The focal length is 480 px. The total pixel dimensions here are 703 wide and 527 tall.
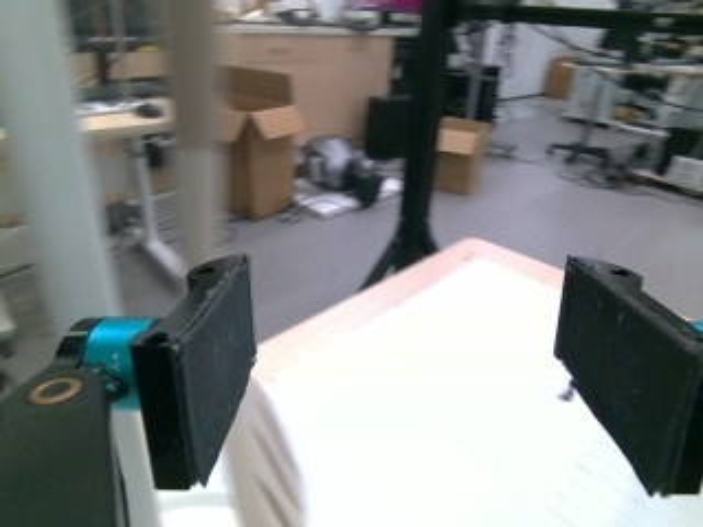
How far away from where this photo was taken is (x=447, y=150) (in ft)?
8.673

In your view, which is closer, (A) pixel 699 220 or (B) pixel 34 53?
(B) pixel 34 53

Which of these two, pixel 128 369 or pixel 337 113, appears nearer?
pixel 128 369

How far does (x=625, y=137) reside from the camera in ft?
13.484

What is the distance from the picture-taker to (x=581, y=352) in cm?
10.0

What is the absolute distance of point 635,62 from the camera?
382.3cm

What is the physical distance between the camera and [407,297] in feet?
2.046

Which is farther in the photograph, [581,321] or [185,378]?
[581,321]

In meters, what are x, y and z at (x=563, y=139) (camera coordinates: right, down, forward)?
(1.863, -1.091, 4.137)

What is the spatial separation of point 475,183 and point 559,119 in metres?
2.670

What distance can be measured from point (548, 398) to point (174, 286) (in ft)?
5.022

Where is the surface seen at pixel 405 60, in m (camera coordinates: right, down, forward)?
(0.399, -1.501, 3.506)

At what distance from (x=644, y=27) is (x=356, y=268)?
4.073ft

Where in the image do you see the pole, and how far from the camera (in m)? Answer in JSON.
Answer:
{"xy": [36, 165], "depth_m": 0.126}

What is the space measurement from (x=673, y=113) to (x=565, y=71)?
2414mm

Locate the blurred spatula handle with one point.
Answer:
(192, 121)

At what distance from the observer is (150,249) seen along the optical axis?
1.899 metres

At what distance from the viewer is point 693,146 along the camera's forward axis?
9.661 feet

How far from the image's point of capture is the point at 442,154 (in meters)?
2.690
